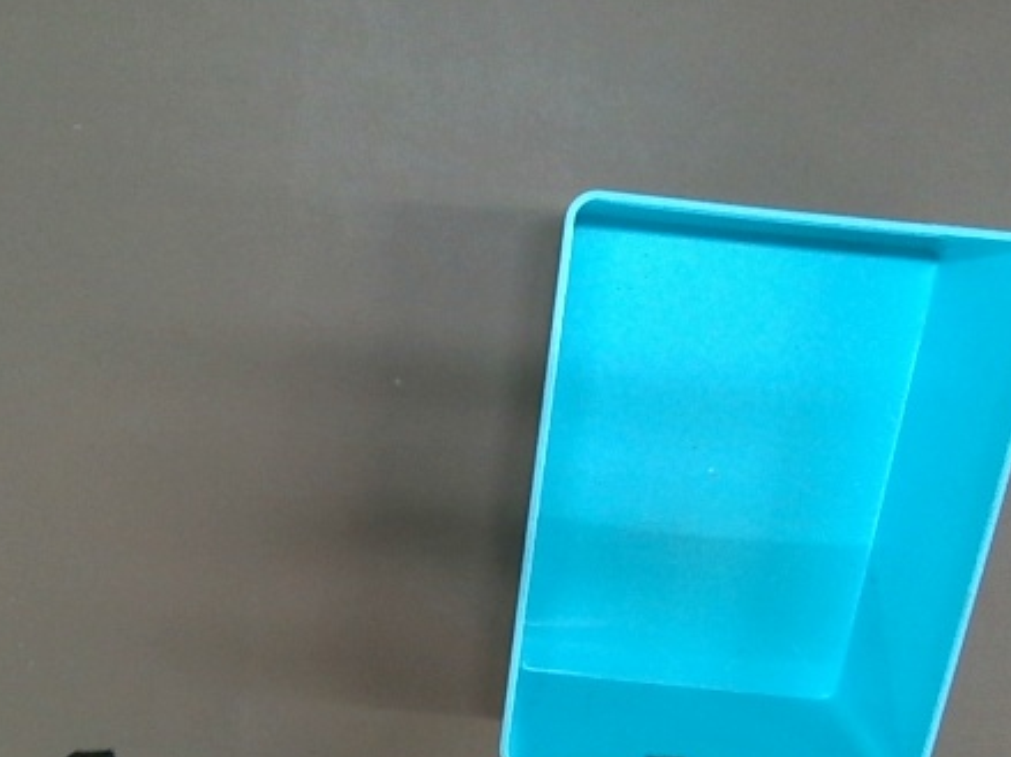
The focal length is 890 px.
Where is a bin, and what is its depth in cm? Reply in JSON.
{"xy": [777, 498], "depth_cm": 56.0}
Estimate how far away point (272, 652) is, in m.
0.601
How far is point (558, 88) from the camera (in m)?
0.503
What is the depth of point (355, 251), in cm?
53.0
